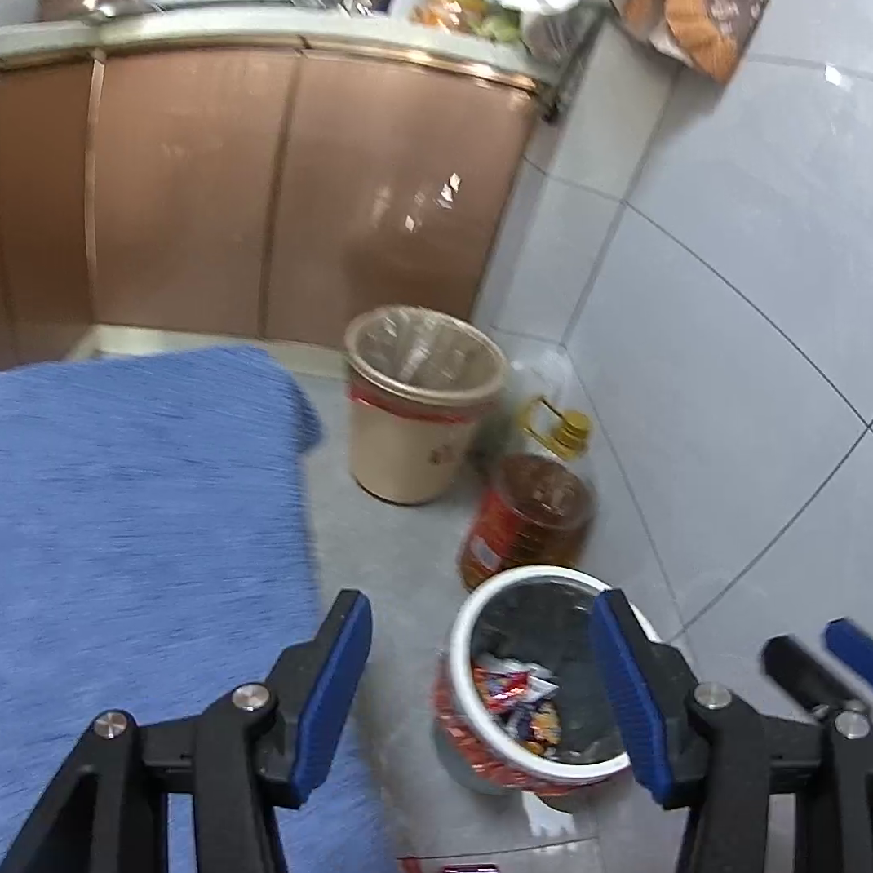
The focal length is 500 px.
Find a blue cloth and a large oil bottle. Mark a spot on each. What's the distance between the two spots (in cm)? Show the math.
Blue cloth: at (64, 538), depth ≈ 20.8 cm
Large oil bottle: at (529, 513), depth ≈ 69.7 cm
Difference in the image plane ≈ 30.2 cm
Depth difference = 69.7 − 20.8 = 48.9 cm
Total distance = √(difference in the image plane² + depth difference²) = √(30.2² + 48.9²) = 57.5 cm
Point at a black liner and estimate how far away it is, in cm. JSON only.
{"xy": [489, 612], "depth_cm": 54.8}
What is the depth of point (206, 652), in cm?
20.2
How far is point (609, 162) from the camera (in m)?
0.690
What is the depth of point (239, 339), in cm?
102.7
